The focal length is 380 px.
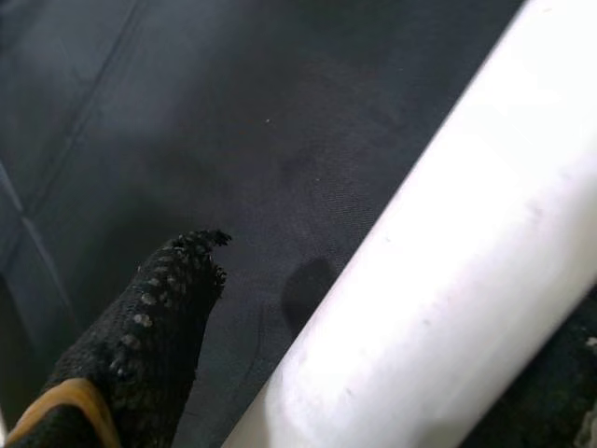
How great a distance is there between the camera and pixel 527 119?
63 mm

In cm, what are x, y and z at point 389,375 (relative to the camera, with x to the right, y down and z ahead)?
(1.6, 2.8, 6.6)

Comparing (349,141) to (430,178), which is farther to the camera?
(349,141)

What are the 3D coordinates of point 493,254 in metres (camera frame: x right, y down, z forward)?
(0.031, 0.006, 0.061)

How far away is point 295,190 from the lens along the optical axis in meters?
0.155

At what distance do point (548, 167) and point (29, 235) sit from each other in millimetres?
242

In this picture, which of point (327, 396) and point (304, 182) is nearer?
point (327, 396)

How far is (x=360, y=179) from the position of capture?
0.473 feet

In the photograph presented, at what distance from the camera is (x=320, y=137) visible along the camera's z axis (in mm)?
154

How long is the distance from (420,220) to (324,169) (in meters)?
0.086

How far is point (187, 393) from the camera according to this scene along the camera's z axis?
67 mm

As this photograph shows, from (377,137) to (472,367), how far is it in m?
0.097

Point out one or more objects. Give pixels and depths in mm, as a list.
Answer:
- white leg [439, 281]: 65 mm

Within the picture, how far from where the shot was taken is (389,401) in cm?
6.6

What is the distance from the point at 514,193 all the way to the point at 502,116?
0.56 inches

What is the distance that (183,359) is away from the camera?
0.068 metres

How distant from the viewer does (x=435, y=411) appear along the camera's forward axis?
0.064 m
